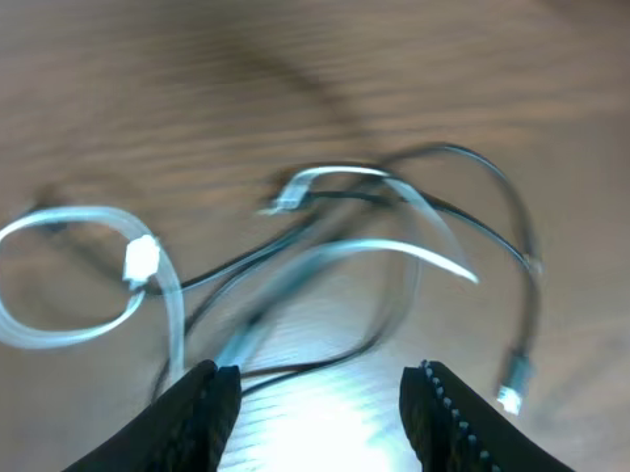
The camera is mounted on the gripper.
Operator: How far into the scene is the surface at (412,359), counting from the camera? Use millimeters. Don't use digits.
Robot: Three hundred twenty-three millimetres
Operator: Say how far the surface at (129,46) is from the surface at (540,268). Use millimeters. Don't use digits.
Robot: Three hundred fifty millimetres
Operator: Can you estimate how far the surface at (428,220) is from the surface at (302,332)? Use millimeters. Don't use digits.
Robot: One hundred twenty-seven millimetres
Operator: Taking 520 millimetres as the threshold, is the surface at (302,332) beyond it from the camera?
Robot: Nope
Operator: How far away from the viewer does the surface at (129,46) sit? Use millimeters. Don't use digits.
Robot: Three hundred one millimetres
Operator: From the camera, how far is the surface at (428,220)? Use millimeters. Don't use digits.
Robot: Three hundred twenty-five millimetres
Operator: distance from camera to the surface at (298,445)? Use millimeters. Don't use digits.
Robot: Three hundred thirteen millimetres
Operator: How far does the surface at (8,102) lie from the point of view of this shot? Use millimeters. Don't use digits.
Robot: Two hundred ninety-one millimetres
